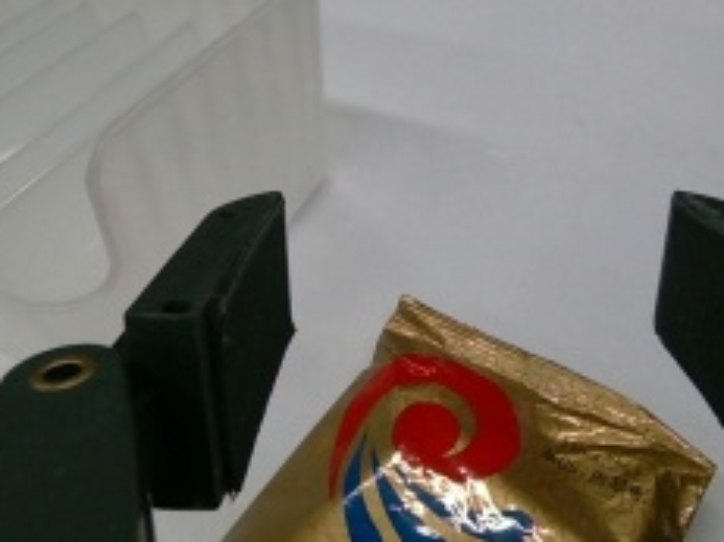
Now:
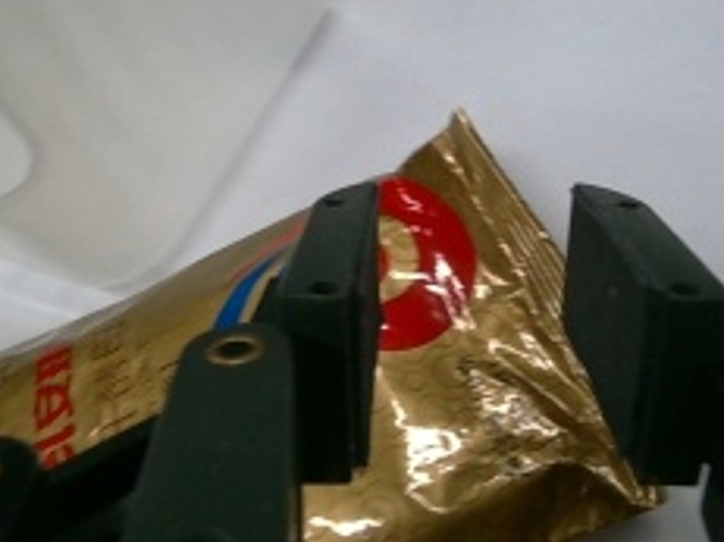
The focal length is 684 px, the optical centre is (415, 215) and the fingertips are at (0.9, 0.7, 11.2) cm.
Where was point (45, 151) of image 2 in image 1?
[120, 268]
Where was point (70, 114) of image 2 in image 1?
[145, 240]
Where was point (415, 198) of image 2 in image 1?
[424, 365]
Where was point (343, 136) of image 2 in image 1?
[332, 284]
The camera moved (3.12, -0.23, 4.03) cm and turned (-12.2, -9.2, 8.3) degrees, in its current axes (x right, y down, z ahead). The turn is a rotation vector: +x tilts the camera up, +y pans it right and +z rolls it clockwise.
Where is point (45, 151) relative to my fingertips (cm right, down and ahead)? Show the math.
Match in image 1: (120, 268)
Lens distortion: small
Without the rotation = (120, 268) rotated by (12.2, 9.2, -8.3) degrees = (242, 155)
Disparity in x = 242 − 45 = 197 px
Pixels from centre = 242 − 415 = -173 px
Depth = (focal length × move right − pixels from centre × move ahead) / disparity = (684 × 3.12 − (-173) × 4.03) / 197 = (2134.08 − (-697.19)) / 197 = 2831.27 / 197 = 14.4 cm
Right of the camera = (x − centre x) × depth / focal length = (45 − 415) × 14.4 / 684 = -7.8 cm
Down from the camera = (y − centre y) × depth / focal length = (151 − 215) × 14.4 / 684 = -1.3 cm
From the fingertips = (right, down, depth) − fingertips = (-7.8, -1.3, 14.4) − (0.9, 0.7, 11.2) = (-8.7, -2.0, 3.2) cm
Between the fingers? no
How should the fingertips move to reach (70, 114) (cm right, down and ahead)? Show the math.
Match in image 1: (145, 240)
Lens distortion: small
Without the rotation = (145, 240) rotated by (12.2, 9.2, -8.3) degrees = (259, 125)
Disparity in x = 259 − 70 = 189 px
Pixels from centre = 259 − 415 = -156 px
Depth = (focal length × move right − pixels from centre × move ahead) / disparity = (684 × 3.12 − (-156) × 4.03) / 189 = (2134.08 − (-628.68)) / 189 = 2762.76 / 189 = 14.6 cm
Right of the camera = (x − centre x) × depth / focal length = (70 − 415) × 14.6 / 684 = -7.4 cm
Down from the camera = (y − centre y) × depth / focal length = (114 − 215) × 14.6 / 684 = -2.2 cm
From the fingertips = (right, down, depth) − fingertips = (-7.4, -2.2, 14.6) − (0.9, 0.7, 11.2) = (-8.3, -2.9, 3.4) cm
Between the fingers? no
